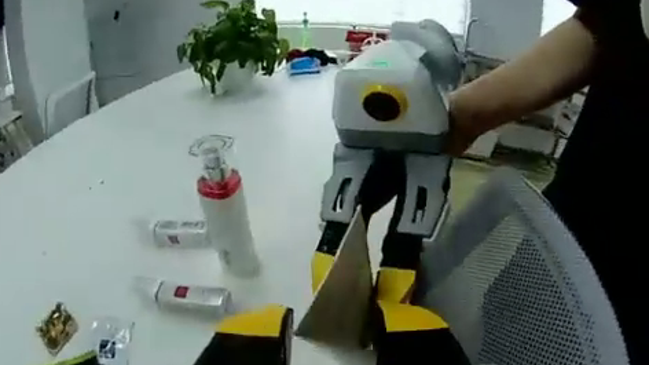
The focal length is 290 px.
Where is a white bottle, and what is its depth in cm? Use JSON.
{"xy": [219, 186], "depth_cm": 26.3}
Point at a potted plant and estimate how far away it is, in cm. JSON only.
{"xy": [234, 48], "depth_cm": 83.6}
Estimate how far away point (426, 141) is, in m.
0.176
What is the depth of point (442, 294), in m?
0.296
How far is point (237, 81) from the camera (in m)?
0.951
